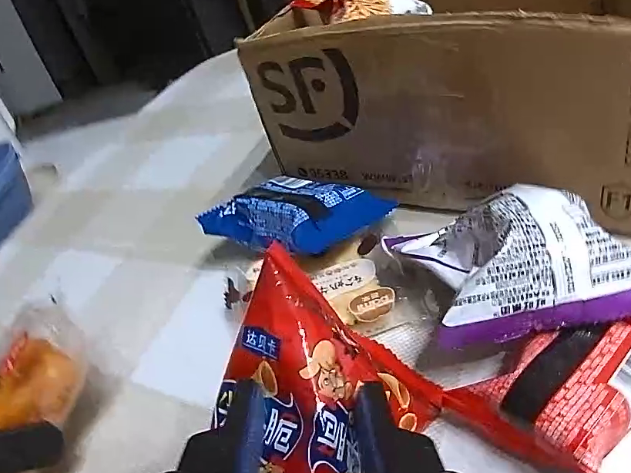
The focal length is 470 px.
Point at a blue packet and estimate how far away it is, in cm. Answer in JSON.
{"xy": [293, 213], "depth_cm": 21.9}
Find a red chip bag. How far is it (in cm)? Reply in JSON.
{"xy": [308, 363], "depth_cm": 11.9}
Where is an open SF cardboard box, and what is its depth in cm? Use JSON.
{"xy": [454, 108], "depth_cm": 19.0}
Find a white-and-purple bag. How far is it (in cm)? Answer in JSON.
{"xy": [540, 271], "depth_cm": 14.0}
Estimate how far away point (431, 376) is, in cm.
18.1
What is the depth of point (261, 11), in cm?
182.7
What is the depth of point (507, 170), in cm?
20.0
